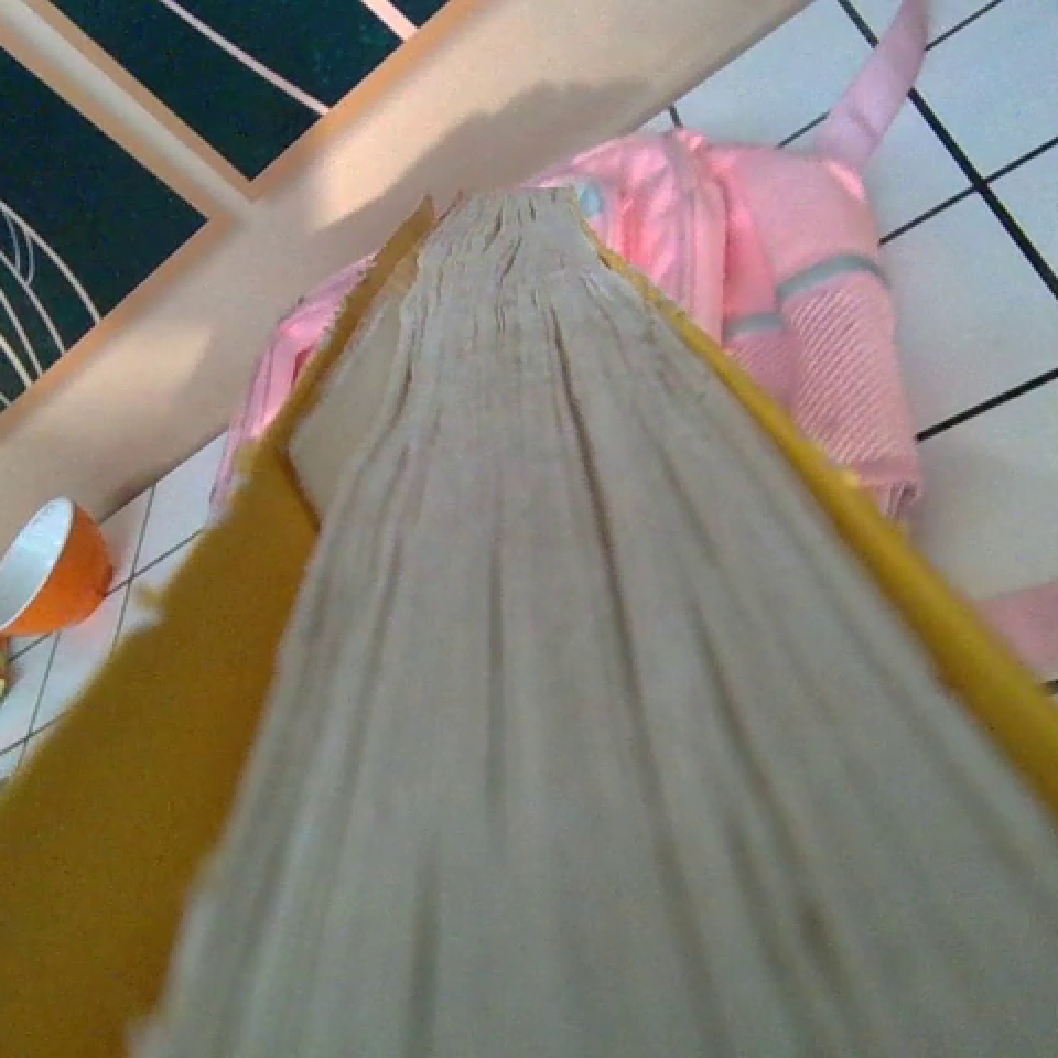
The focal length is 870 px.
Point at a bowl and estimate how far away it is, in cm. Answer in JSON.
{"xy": [51, 583], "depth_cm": 63.7}
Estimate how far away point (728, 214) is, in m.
0.350
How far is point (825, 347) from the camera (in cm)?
30.3
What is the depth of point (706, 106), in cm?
48.3
